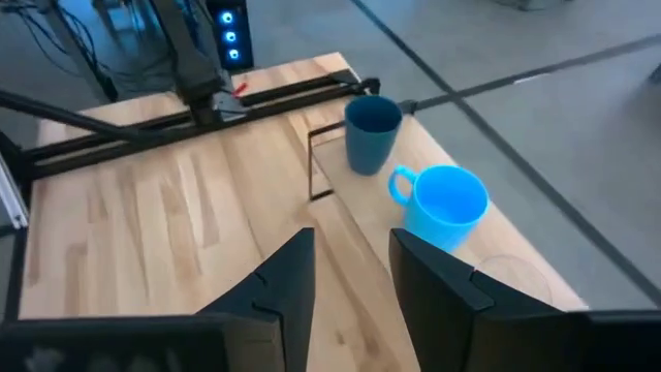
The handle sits 325 millimeters from the gripper's fingertips.
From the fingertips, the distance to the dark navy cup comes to 408 millimeters.
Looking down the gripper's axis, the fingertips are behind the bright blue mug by 302 millimeters.
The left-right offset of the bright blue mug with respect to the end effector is 140 millimeters right.
